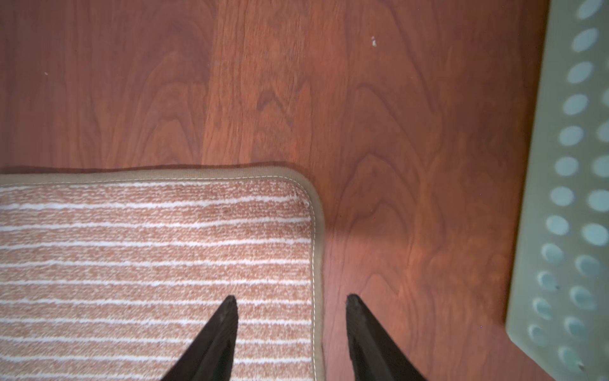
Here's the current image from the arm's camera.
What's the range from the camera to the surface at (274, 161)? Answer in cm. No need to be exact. 14
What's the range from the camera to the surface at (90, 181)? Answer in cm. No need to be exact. 15
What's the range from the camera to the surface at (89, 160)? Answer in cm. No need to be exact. 15
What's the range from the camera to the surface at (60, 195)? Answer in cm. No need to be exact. 15
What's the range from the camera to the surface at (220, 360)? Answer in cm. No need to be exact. 6
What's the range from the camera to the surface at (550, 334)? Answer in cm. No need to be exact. 11
